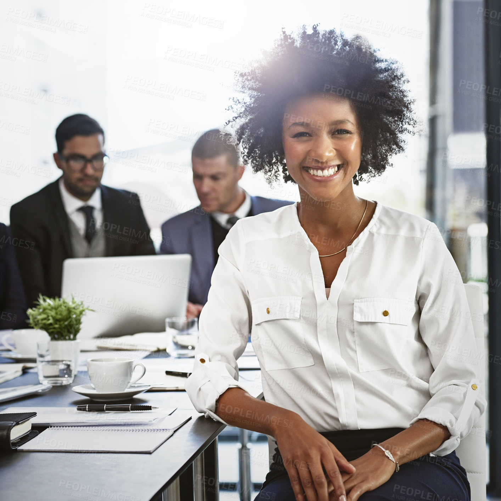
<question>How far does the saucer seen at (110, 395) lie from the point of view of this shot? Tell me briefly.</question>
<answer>Close to 149 cm.</answer>
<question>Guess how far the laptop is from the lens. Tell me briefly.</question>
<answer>It's 214 cm away.</answer>
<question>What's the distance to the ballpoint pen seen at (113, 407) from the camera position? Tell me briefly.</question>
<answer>Roughly 142 cm from the viewpoint.</answer>
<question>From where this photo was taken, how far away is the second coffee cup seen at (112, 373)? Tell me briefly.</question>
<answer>Its depth is about 150 cm.</answer>
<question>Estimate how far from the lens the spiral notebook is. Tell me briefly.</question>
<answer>Roughly 129 cm.</answer>
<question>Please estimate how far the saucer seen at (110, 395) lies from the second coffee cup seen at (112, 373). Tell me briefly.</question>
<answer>It comes to 4 cm.</answer>
